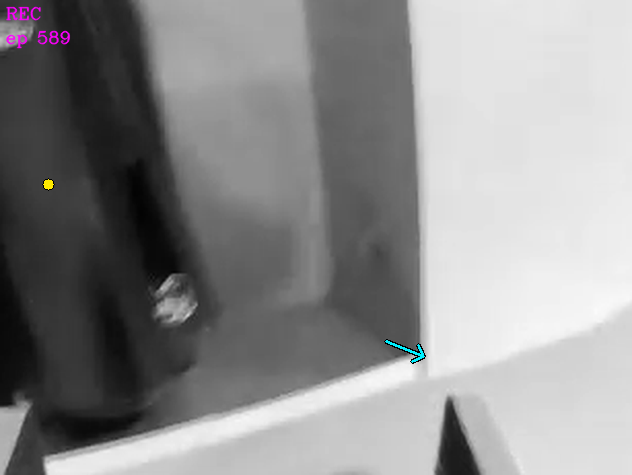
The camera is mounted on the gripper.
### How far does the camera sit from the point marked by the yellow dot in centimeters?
It's 19.0 centimetres away.

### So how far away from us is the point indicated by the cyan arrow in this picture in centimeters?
Roughly 28.9 centimetres.

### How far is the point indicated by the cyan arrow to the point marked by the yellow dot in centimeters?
They're about 16.2 centimetres apart.

